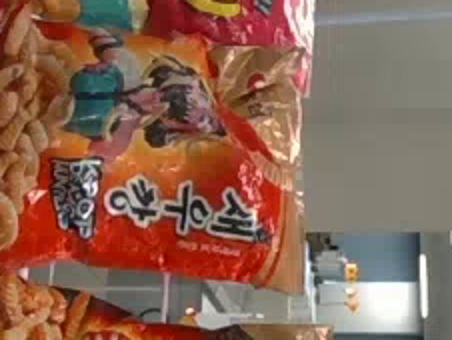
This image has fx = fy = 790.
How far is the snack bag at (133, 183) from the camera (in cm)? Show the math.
True size ≈ 13.9 cm
Endpoints: (126, 267), (146, 36)
Apparent size = √((146 - 126)² + (267 - 36)²) = 232 px
Distance from the camera = focal length × true size / apparent size = 790 × 13.9 / 232 = 47.3 cm
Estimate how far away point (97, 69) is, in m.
0.455
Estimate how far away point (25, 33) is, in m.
0.453
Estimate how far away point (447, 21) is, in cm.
166.6
